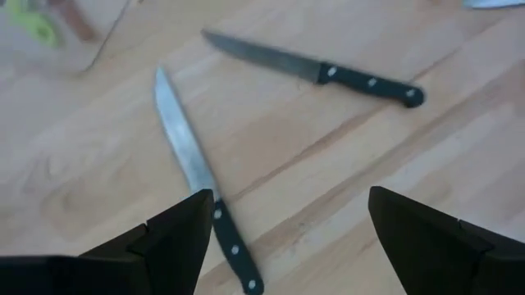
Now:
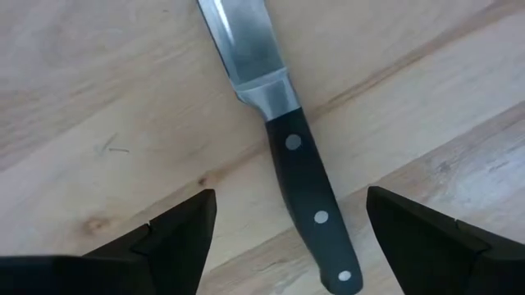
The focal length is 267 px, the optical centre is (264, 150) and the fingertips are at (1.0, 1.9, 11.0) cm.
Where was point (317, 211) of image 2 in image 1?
[233, 245]
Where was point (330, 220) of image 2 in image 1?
[240, 251]
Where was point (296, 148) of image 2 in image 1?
[219, 217]
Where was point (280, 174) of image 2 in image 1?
[214, 230]
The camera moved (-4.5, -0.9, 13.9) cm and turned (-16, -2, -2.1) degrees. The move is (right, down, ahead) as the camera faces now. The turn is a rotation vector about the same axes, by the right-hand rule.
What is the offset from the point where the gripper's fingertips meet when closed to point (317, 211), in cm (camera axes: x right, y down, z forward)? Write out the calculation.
In image 1: (233, 245)
Lens distortion: small
Without the rotation = (233, 245) rotated by (16, 2, 2.1) degrees = (242, 166)
Shift in x = 242 - 317 = -75 px
Pixels from centre = 242 - 264 = -22 px
Depth = (focal length * move right - pixels from centre * move ahead) / shift = (267 * (-4.5) - (-22) * 13.9) / (-75) = (-1201.5 - (-305.8)) / (-75) = -895.7 / (-75) = 11.9 cm
Right of the camera = (x - centre x) * depth / focal length = (317 - 264) * 11.9 / 267 = 2.4 cm
Down from the camera = (y - centre y) * depth / focal length = (211 - 150) * 11.9 / 267 = 2.7 cm
From the fingertips = (right, down, depth) - fingertips = (2.4, 2.7, 11.9) - (1.0, 1.9, 11.0) = (1.4, 0.8, 0.9) cm
Would closing now pinch that exact spot? maybe
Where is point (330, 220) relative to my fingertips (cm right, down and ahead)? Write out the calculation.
In image 1: (240, 251)
Lens distortion: small
Without the rotation = (240, 251) rotated by (16, 2, 2.1) degrees = (248, 171)
Shift in x = 248 - 330 = -82 px
Pixels from centre = 248 - 264 = -16 px
Depth = (focal length * move right - pixels from centre * move ahead) / shift = (267 * (-4.5) - (-16) * 13.9) / (-82) = (-1201.5 - (-222.4)) / (-82) = -979.1 / (-82) = 11.9 cm
Right of the camera = (x - centre x) * depth / focal length = (330 - 264) * 11.9 / 267 = 2.9 cm
Down from the camera = (y - centre y) * depth / focal length = (220 - 150) * 11.9 / 267 = 3.1 cm
From the fingertips = (right, down, depth) - fingertips = (2.9, 3.1, 11.9) - (1.0, 1.9, 11.0) = (1.9, 1.2, 0.9) cm
Would closing now pinch that exact spot? maybe
